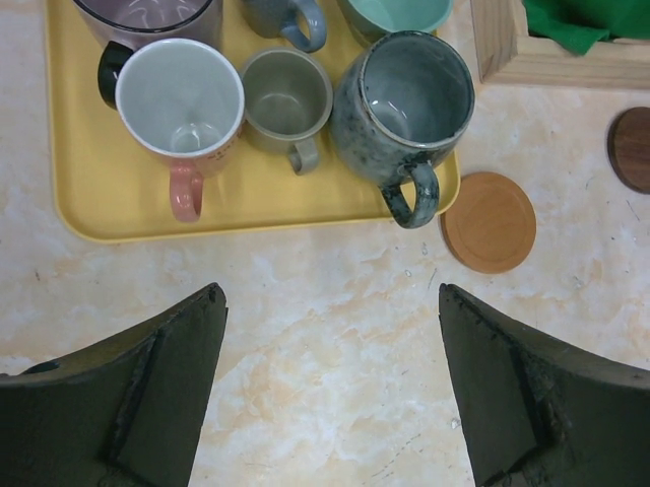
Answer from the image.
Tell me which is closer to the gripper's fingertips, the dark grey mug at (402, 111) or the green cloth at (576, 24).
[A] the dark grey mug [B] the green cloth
A
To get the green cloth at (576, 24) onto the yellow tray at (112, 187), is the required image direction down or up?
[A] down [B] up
A
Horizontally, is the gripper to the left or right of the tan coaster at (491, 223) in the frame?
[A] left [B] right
A
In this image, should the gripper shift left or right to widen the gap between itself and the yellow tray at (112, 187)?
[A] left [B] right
B
